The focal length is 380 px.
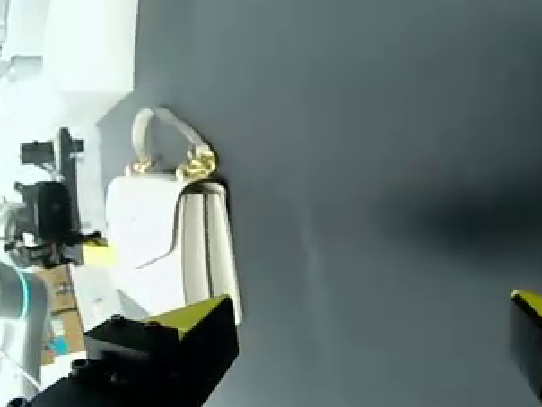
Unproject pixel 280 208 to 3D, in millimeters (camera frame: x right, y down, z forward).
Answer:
(7, 4, 267)

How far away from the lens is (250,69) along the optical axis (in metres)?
0.282

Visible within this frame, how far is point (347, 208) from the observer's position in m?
0.217

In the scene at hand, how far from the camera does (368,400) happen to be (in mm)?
225

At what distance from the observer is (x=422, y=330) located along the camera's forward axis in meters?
0.185

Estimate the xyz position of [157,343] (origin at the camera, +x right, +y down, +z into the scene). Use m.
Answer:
(-0.029, 0.033, 0.084)

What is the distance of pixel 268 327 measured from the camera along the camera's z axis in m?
0.304

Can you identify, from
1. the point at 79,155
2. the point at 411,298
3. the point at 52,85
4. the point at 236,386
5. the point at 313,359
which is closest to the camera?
the point at 411,298

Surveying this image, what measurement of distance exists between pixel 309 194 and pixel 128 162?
0.426 m

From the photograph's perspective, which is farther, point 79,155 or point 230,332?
point 79,155

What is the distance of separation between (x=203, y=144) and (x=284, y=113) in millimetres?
115

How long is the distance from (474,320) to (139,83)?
51.4cm

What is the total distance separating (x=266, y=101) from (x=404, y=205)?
13.3 centimetres

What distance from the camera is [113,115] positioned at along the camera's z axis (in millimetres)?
650

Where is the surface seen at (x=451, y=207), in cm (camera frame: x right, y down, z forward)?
(8.3, 0.3, 16.3)

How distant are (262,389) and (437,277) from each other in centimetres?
23.3

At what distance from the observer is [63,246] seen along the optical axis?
1.518 feet

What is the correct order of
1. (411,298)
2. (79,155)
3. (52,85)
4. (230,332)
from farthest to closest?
(79,155) > (52,85) > (411,298) > (230,332)

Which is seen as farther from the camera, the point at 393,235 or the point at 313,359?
the point at 313,359

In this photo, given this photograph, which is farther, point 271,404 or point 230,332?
point 271,404

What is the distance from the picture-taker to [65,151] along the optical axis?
1709 millimetres

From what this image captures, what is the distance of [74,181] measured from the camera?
175.3cm

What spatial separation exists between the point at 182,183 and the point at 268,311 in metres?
0.122
